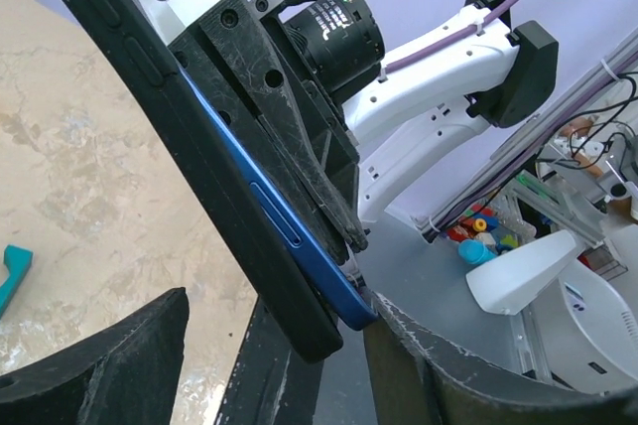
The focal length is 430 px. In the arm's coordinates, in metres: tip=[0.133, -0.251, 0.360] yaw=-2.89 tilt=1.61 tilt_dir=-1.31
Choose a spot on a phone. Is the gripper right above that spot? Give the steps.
Phone: pixel (317, 274)
Where the gripper would land: below the picture
Error right in the picture ≈ -0.006 m
Error up in the picture ≈ -0.018 m (measured in the arm's xy plane; from this camera angle, the point appears above the landing spot)
Picture right, in the arm's axes = (cos(yaw), sin(yaw)) = (cos(-2.89), sin(-2.89)) = (-0.969, -0.249)
Picture up, in the arm's axes = (-sin(yaw), cos(yaw)) = (0.249, -0.969)
Move = error right * picture right + error up * picture up = -0.006 * (-0.969, -0.249) + (-0.018) * (0.249, -0.969) = (0.001, 0.019) m
Goal = tip + move = (0.133, -0.251) + (0.001, 0.019) = (0.134, -0.232) m
Length of the move = sqrt(0.001^2 + 0.019^2) = 0.019 m
Lined up (within 0.02 m)? 0.019 < 0.02, so yes
